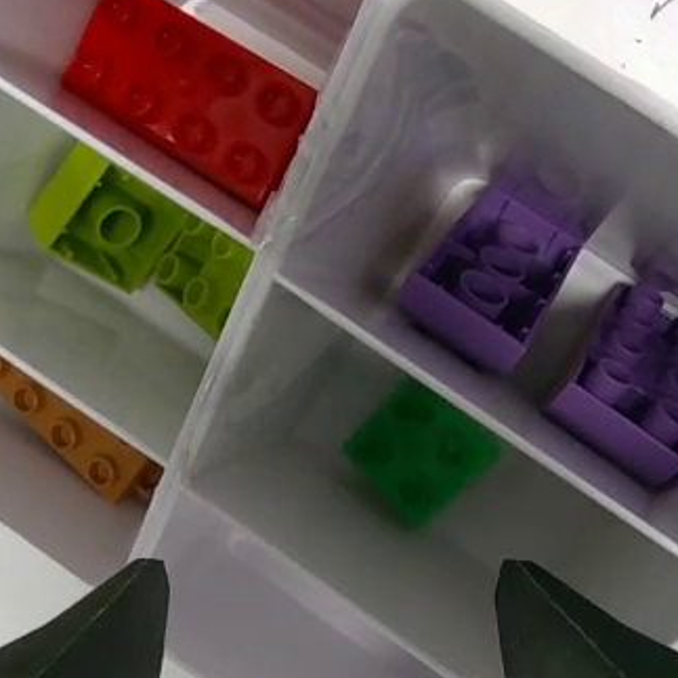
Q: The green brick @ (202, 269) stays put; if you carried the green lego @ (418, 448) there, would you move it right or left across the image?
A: left
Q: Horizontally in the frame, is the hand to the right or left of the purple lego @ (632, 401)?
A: left
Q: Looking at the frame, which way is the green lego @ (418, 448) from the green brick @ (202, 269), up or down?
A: down
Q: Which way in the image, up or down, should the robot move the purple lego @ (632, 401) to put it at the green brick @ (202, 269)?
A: up
